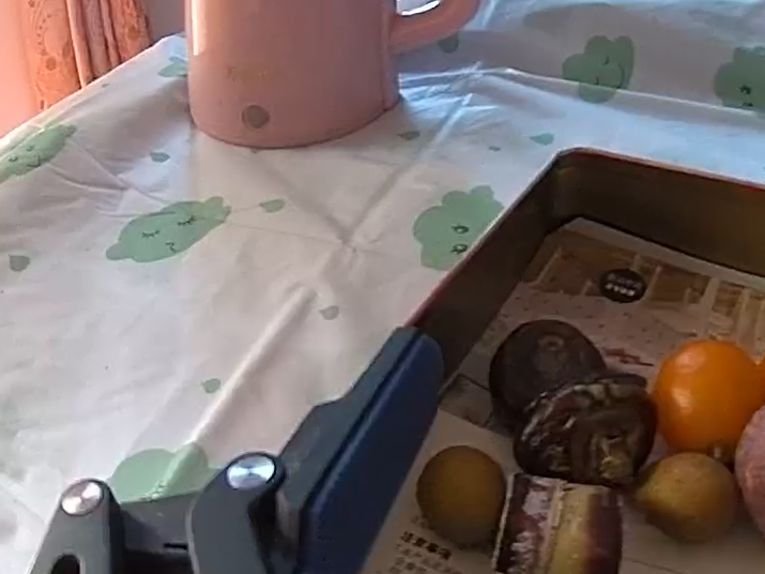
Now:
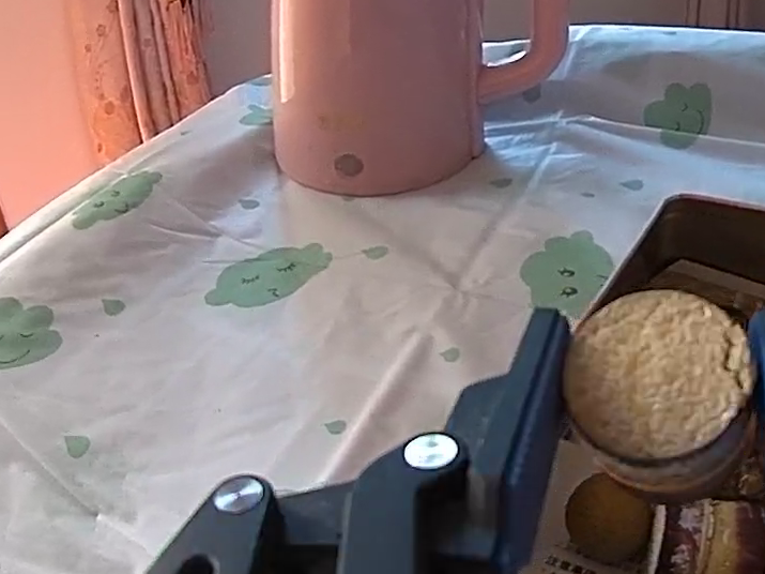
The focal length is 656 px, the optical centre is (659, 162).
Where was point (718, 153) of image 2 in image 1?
[638, 109]
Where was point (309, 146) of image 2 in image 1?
[219, 97]
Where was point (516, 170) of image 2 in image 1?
[426, 122]
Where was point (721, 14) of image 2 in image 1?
out of view
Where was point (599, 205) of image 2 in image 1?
[504, 159]
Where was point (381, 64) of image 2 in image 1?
[289, 13]
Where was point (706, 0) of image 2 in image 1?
out of view
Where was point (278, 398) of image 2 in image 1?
[162, 355]
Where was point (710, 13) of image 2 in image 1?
out of view
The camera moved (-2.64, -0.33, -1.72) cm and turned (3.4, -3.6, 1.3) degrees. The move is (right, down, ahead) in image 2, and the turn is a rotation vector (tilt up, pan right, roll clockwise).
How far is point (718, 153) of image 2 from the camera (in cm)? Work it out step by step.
Match in image 1: (638, 109)
Lens distortion: small
Corrected for the turn = (638, 109) rotated by (-3.4, 3.6, -1.3) degrees = (678, 148)
Parallax in x = 678 - 718 = -40 px
Pixels from centre = 678 - 659 = 19 px
Depth = (focal length * move right - pixels from centre * move ahead) / parallax = (656 * (-2.64) - 19 * (-1.72)) / (-40) = (-1731.84 - (-32.68)) / (-40) = -1699.16 / (-40) = 42.5 cm
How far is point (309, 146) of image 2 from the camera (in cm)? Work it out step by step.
Match in image 1: (219, 97)
Lens distortion: too large to triangulate
Estimated depth ~ 34.6 cm
